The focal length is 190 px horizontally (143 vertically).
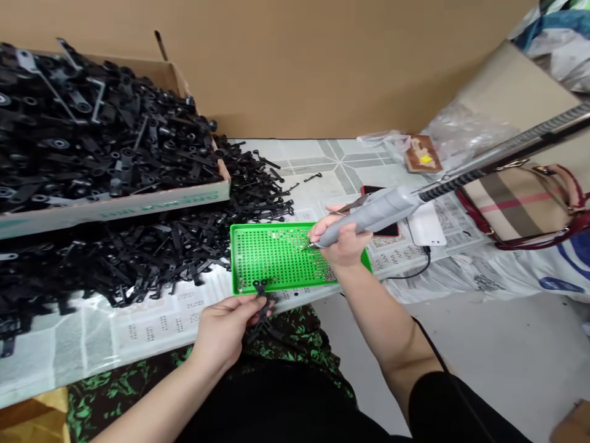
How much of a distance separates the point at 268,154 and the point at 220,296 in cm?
39.8

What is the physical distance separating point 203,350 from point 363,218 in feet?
0.879

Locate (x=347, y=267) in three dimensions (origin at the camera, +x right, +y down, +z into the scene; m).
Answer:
(0.074, 0.087, 0.271)

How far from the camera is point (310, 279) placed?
1.127 ft

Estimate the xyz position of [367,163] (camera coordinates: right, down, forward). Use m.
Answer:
(0.195, -0.205, 0.515)

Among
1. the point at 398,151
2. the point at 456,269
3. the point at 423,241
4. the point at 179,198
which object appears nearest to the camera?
the point at 179,198

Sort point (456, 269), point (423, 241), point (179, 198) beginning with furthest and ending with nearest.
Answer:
point (456, 269) → point (423, 241) → point (179, 198)

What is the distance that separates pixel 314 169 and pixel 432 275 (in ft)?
2.524

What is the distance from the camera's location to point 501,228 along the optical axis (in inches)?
18.70

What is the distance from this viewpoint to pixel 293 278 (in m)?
0.338

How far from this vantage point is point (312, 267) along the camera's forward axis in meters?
0.356

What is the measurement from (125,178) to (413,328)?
0.421m

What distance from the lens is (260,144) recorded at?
453 mm

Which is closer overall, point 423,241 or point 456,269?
point 423,241

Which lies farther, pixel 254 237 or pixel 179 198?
pixel 254 237

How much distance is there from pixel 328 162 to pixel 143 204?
1.343 feet

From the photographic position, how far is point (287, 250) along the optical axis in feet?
1.166

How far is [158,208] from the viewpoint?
216mm

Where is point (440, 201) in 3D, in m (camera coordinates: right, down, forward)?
(0.391, -0.072, 0.520)

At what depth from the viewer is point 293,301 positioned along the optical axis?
1.075ft

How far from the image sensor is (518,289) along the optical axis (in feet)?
2.086

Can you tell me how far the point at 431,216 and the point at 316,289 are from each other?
0.340m

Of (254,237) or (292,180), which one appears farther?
(292,180)
